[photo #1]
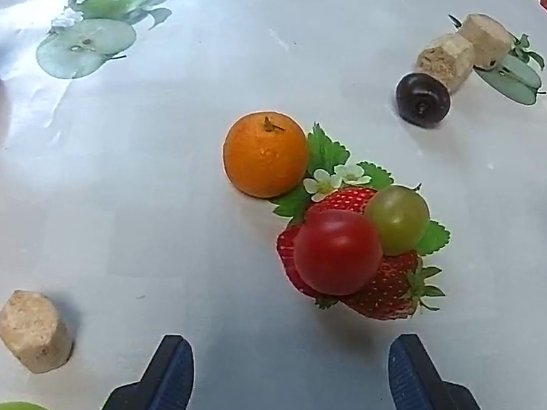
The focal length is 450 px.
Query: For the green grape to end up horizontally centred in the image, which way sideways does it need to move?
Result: Left.
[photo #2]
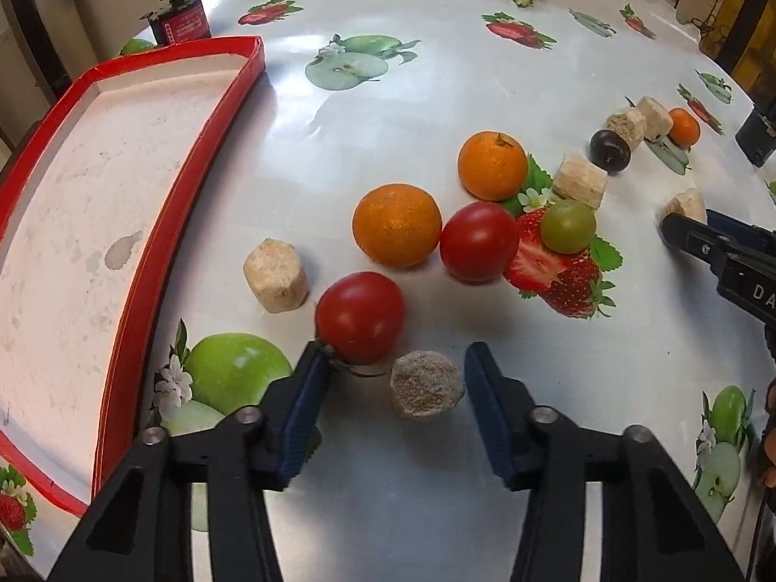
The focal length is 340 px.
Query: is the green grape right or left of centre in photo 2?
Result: Right.
